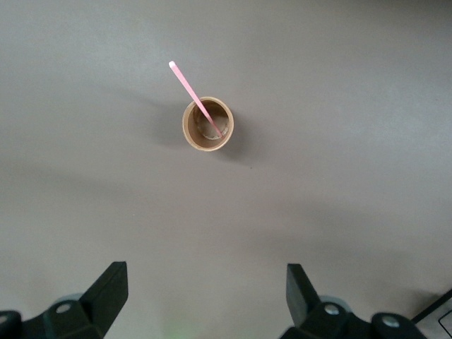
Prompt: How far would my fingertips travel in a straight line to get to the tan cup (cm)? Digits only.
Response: 40

